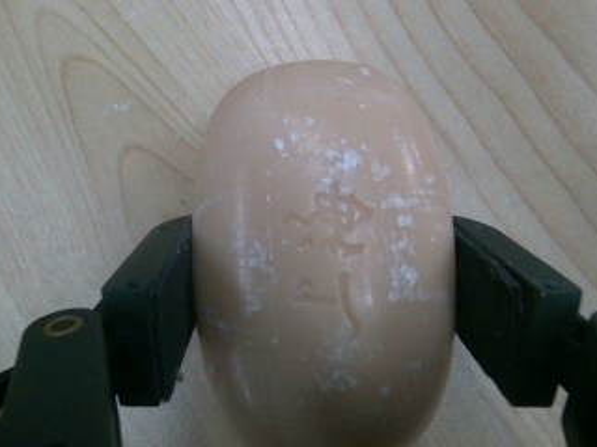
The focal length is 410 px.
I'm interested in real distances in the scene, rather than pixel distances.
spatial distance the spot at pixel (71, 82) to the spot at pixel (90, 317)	2.9 inches
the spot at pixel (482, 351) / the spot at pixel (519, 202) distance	1.9 inches
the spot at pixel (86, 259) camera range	4.2 inches
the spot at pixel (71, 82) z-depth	4.3 inches
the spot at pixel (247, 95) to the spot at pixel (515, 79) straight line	3.0 inches
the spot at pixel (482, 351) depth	3.0 inches
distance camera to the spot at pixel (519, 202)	4.3 inches
